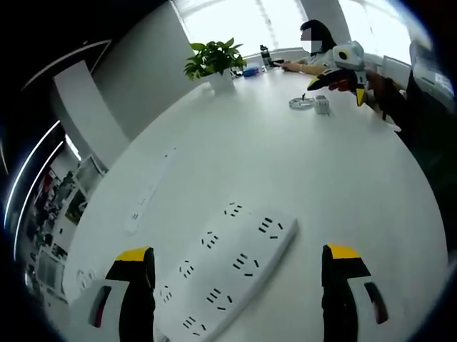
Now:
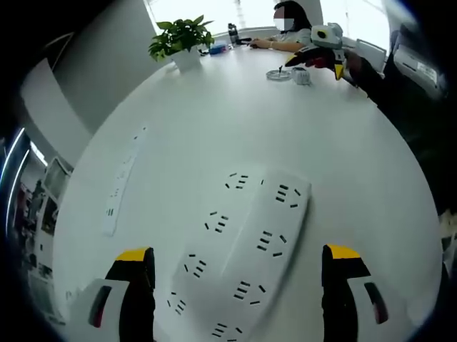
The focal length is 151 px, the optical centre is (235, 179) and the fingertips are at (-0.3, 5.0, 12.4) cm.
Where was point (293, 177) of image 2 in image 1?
[278, 213]
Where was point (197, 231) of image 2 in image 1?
[194, 244]
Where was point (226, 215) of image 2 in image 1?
[217, 236]
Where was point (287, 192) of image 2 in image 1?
[270, 225]
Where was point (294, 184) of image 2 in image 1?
[279, 218]
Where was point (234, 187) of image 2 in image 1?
[230, 214]
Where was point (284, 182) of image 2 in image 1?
[269, 216]
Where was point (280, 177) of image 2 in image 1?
[266, 211]
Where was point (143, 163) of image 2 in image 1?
[168, 180]
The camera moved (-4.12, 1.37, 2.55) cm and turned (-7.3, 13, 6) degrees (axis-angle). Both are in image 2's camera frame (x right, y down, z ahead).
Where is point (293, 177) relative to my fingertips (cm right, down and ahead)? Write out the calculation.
Match in image 1: (278, 213)
Lens distortion: small
Corrected for the turn = (278, 213) rotated by (7.3, -13, -6) degrees = (244, 190)
Shift in x = 244 - 293 = -49 px
Pixels from centre = 244 - 235 = 9 px
Depth = (focal length * move right - pixels from centre * move ahead) / shift = (151 * (-4.12) - 9 * 2.55) / (-49) = (-622.12 - 22.95) / (-49) = -645.07 / (-49) = 13.2 cm
Right of the camera ~ 5.3 cm
Down from the camera ~ -0.2 cm
Offset = (right, down, depth) - fingertips = (5.3, -0.2, 13.2) - (-0.3, 5.0, 12.4) = (5.6, -5.2, 0.8) cm
Between the fingers? no
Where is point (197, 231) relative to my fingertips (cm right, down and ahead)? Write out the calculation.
Match in image 1: (194, 244)
Lens distortion: small
Corrected for the turn = (194, 244) rotated by (7.3, -13, -6) degrees = (164, 233)
Shift in x = 164 - 197 = -33 px
Pixels from centre = 164 - 235 = -71 px
Depth = (focal length * move right - pixels from centre * move ahead) / shift = (151 * (-4.12) - (-71) * 2.55) / (-33) = (-622.12 - (-181.05)) / (-33) = -441.07 / (-33) = 13.4 cm
Right of the camera ~ -3.6 cm
Down from the camera ~ 4.9 cm
Offset = (right, down, depth) - fingertips = (-3.6, 4.9, 13.4) - (-0.3, 5.0, 12.4) = (-3.3, -0.1, 1.0) cm
Between the fingers? maybe
